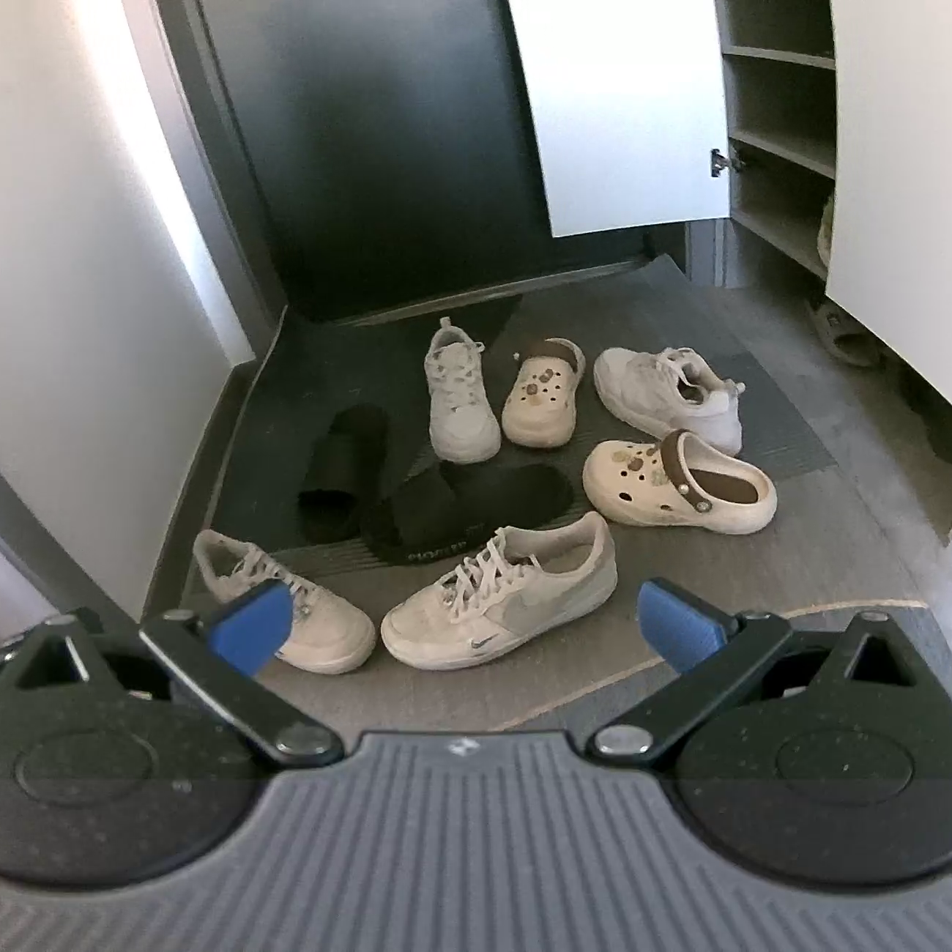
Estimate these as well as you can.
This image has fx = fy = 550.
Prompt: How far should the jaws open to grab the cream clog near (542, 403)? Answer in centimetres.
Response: approx. 9.9 cm

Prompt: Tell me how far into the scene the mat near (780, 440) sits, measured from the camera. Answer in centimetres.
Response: approx. 72.4 cm

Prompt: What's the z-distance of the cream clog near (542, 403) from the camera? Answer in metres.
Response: approx. 0.792 m

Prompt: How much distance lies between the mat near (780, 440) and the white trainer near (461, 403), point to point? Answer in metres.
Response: approx. 0.490 m

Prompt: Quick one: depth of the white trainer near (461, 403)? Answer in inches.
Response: approx. 32.2 in

